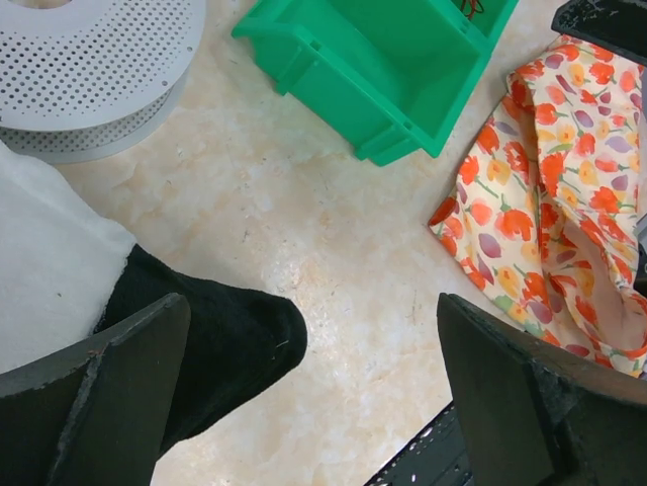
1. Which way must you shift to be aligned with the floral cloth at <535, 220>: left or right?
Should be right.
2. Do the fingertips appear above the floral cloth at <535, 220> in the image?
No.
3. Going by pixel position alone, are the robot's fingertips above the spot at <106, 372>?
Yes.
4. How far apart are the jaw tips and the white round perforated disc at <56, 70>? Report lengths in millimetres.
I'd put it at 211 mm.
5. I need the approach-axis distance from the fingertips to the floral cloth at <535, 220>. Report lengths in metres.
0.234 m along the approach axis.
